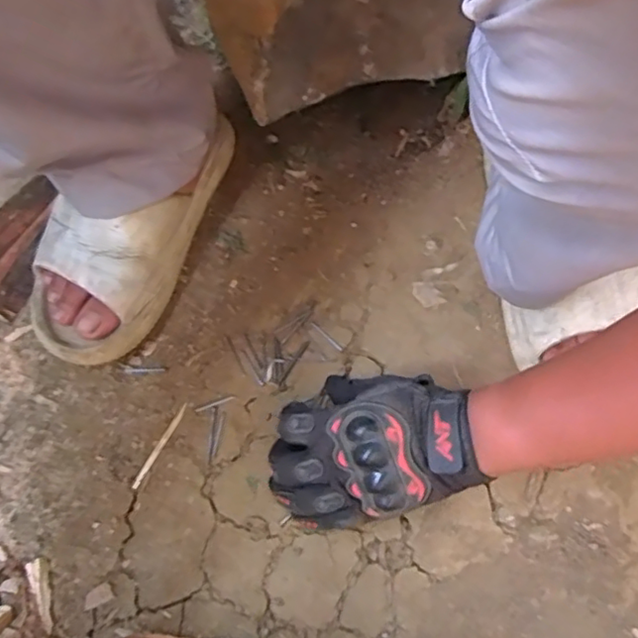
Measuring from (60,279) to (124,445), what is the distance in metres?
0.158

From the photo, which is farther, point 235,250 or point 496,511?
point 235,250

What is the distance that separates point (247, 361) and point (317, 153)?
0.233 meters

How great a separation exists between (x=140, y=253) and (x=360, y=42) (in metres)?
0.265

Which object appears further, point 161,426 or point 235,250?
point 235,250

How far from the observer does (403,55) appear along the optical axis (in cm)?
55.6

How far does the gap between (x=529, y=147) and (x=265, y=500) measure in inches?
15.65

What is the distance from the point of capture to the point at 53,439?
546 mm

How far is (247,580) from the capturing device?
0.499 meters

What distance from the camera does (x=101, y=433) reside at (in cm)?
54.5

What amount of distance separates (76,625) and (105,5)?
45.5 centimetres

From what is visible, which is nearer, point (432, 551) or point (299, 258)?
point (432, 551)

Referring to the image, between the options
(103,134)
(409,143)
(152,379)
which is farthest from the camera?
(409,143)

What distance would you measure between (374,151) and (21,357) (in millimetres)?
402

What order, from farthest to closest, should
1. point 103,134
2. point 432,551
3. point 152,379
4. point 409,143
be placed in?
point 409,143 → point 152,379 → point 432,551 → point 103,134

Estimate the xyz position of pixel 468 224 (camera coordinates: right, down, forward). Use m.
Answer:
(0.146, -0.093, 0.600)

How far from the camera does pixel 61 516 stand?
0.523m

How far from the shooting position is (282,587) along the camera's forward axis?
19.57 inches

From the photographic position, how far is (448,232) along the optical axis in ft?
1.968

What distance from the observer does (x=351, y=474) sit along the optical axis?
0.452 meters

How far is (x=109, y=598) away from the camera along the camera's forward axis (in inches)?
19.63

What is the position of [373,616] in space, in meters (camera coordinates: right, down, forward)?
(0.044, 0.236, 0.486)

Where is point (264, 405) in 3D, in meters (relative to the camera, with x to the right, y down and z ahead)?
(-0.049, 0.077, 0.548)
